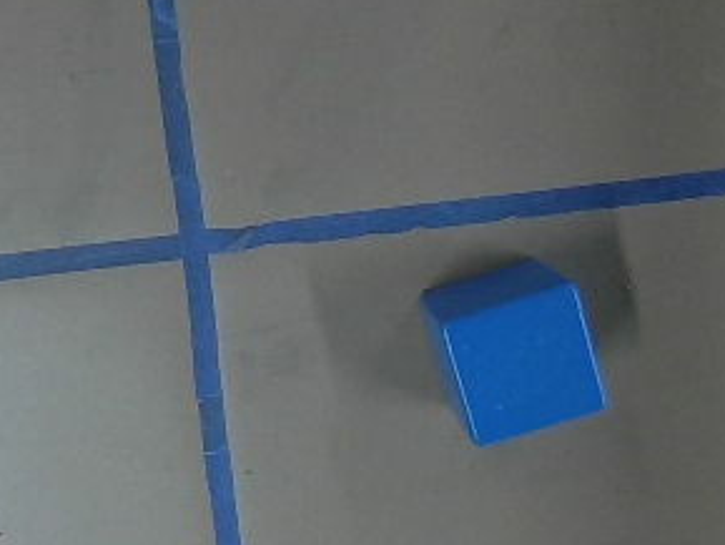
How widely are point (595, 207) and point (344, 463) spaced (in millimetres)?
140

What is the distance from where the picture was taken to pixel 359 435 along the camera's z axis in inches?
18.50

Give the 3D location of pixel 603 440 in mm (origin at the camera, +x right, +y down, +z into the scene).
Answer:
(96, 68, 483)

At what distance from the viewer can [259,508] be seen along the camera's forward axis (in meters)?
0.47

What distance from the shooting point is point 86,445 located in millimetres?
457

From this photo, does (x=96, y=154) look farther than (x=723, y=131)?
No

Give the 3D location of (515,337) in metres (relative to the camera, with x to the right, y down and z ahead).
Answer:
(0.053, 0.023, 0.418)

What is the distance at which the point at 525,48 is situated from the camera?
0.45 meters

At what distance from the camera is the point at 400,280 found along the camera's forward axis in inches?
18.13

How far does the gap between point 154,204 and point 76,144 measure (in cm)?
3.7

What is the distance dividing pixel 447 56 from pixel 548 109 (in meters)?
0.04

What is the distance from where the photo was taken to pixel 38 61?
0.43 m

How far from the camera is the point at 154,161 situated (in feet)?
1.45

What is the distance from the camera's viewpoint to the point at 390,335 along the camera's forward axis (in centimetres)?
46.4

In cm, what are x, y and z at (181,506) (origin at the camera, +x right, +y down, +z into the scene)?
(-7.3, 9.5, 46.7)

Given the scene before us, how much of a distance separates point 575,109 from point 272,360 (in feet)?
0.49

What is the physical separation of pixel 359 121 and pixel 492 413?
120 mm

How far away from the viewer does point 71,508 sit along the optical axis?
461 millimetres

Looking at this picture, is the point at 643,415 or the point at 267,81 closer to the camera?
the point at 267,81

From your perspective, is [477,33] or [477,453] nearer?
[477,33]

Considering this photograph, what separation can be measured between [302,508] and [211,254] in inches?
4.37
